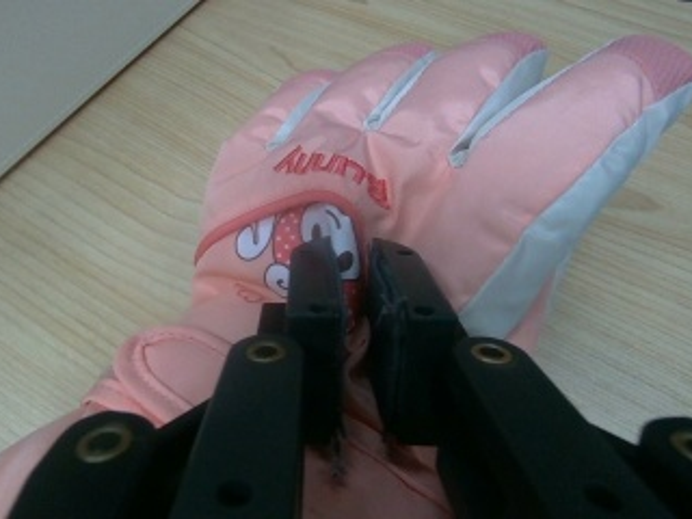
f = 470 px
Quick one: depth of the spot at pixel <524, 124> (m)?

About 0.114 m from the camera.

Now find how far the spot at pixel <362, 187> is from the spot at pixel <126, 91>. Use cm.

Close to 16.5 cm.

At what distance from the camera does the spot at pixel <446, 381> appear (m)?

I'd estimate 0.076 m.

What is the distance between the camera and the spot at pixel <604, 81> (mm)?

112 mm.

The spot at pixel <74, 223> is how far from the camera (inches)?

The depth is 7.3 in.

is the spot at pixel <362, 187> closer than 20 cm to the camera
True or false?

True

